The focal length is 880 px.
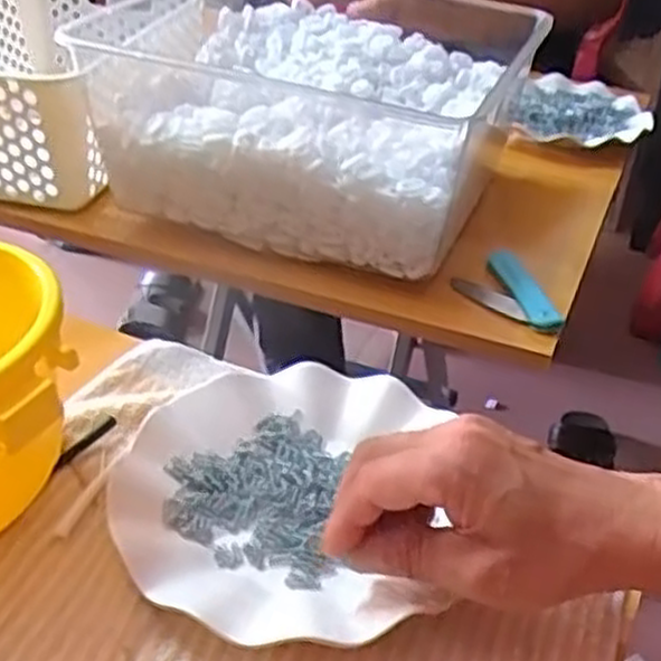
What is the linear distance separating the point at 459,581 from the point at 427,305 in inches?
11.77

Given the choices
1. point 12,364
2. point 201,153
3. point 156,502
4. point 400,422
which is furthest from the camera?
point 201,153

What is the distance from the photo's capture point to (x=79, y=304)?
140.9 centimetres

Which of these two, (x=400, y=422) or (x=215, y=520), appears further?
(x=400, y=422)

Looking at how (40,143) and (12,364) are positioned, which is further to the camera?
(40,143)

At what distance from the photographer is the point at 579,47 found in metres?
1.314

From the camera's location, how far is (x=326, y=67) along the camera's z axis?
2.423ft

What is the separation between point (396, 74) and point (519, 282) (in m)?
0.232

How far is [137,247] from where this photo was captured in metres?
0.684

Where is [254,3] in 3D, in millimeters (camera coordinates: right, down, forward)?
(-71, -310, 862)

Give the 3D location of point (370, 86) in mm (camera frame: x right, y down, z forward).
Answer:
(34, -201, 734)

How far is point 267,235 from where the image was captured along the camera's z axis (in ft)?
2.147

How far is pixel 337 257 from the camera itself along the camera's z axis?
25.42 inches

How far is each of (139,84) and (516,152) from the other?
0.360m

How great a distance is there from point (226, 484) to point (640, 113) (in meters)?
0.678

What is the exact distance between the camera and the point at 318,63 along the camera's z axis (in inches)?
29.46

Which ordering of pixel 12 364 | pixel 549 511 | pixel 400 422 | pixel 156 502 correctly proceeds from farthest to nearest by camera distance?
pixel 400 422
pixel 156 502
pixel 12 364
pixel 549 511

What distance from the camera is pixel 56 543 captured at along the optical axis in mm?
431

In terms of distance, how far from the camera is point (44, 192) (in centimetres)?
70.8

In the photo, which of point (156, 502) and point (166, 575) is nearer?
point (166, 575)

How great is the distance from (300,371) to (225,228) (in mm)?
191

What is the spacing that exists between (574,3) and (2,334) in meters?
0.994

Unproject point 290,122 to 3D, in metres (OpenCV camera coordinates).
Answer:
(-0.027, -0.144, 0.621)
